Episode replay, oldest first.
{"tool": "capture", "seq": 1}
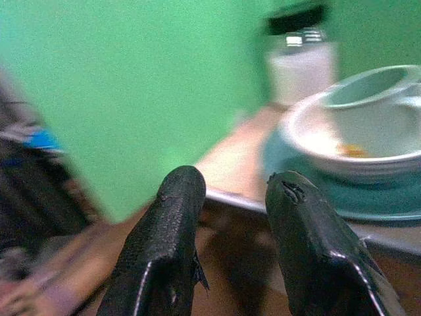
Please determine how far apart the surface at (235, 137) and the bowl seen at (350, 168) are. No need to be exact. It comes to 22 centimeters.
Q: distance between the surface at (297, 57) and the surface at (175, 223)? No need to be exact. Close to 41 centimeters.
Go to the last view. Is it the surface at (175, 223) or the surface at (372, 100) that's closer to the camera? Should be the surface at (175, 223).
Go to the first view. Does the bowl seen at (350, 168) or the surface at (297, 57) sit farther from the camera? The surface at (297, 57) is the more distant one.
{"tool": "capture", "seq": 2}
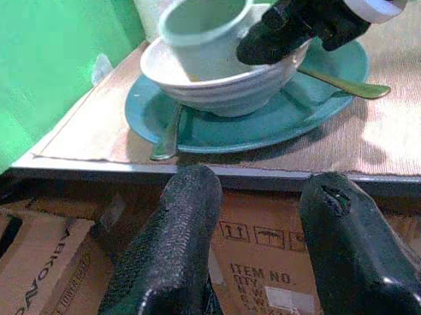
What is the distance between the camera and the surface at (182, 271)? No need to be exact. The camera is 6 centimeters from the surface at (182, 271).
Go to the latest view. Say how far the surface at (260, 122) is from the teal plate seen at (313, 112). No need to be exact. 4 centimeters
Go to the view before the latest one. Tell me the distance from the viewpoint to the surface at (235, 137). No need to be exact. About 43 centimeters from the camera.
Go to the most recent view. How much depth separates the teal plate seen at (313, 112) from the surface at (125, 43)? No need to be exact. 20 centimeters behind.
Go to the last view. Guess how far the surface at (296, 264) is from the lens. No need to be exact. Estimated at 57 centimeters.
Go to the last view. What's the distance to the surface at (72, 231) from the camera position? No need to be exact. Maybe 50 centimeters.
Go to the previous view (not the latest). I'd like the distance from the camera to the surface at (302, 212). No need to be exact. I'd estimate 7 centimeters.
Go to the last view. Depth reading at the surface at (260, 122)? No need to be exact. Somewhere near 29 centimeters.
